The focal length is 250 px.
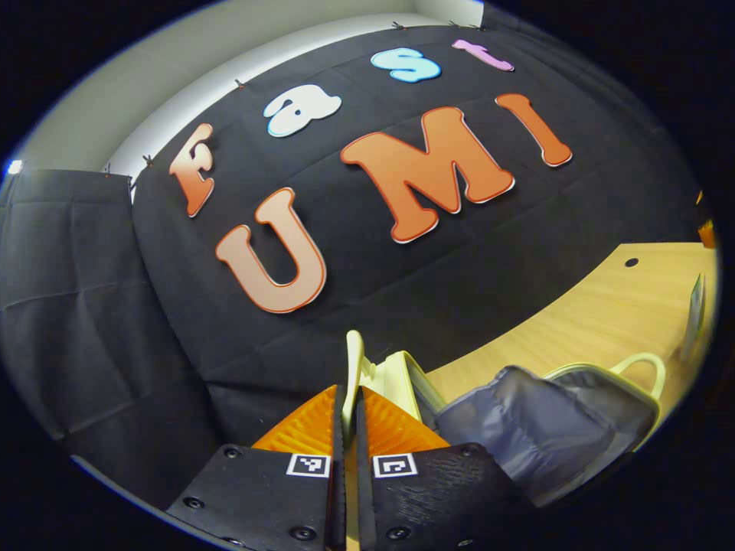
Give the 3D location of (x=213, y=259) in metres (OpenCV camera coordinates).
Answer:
(-0.480, -0.061, 0.657)

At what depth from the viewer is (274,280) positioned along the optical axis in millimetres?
642

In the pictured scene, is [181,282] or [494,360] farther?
[181,282]

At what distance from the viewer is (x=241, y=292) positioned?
2.139 feet

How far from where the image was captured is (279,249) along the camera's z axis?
2.082 ft

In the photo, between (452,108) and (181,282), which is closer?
(452,108)

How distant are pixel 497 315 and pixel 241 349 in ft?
2.484

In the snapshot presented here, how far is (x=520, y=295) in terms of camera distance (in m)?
0.596

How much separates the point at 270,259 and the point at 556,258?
2.742ft

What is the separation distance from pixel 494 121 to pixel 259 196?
0.762 meters

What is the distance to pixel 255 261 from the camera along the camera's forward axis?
640 mm

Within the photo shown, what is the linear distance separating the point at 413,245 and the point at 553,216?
0.461 m

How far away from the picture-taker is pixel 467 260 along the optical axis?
23.49 inches

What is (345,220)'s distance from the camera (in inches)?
23.88

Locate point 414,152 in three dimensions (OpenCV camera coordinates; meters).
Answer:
(0.129, -0.367, 0.565)

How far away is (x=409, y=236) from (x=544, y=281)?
1.424ft

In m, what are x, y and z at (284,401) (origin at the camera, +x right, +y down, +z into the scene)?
(-0.252, 0.446, 0.639)

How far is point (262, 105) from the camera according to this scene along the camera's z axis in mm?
605

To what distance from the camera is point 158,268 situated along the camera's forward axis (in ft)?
2.159

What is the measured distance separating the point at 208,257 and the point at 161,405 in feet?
1.867

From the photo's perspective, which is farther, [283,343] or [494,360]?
[283,343]
